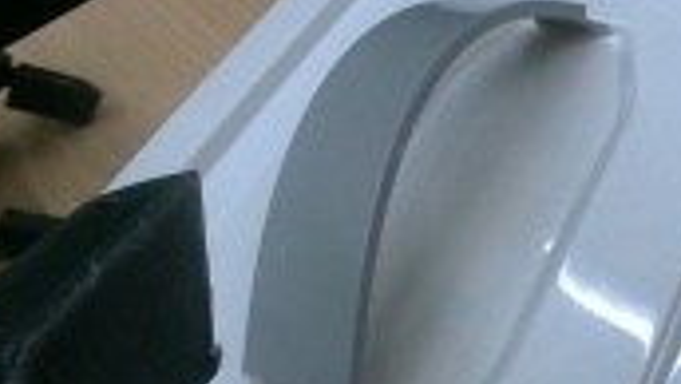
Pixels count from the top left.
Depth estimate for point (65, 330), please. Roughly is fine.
72 millimeters.
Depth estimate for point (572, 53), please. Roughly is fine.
200 millimeters.
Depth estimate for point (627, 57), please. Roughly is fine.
197 millimeters.
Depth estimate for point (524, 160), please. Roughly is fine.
184 millimeters.
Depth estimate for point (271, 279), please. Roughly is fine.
151 millimeters.
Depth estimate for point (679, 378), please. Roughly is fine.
148 millimeters.
